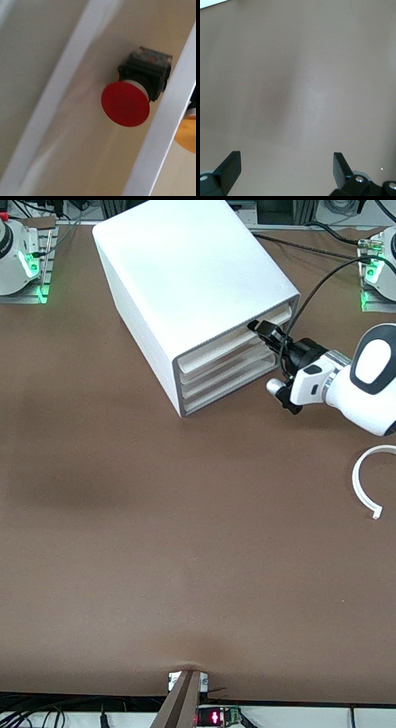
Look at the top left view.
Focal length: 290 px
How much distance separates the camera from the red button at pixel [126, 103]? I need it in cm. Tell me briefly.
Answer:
The camera sees the red button at pixel [126, 103] at a depth of 21.5 cm.
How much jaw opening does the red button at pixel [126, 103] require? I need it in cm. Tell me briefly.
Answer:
For the red button at pixel [126, 103], the width is 3.5 cm.
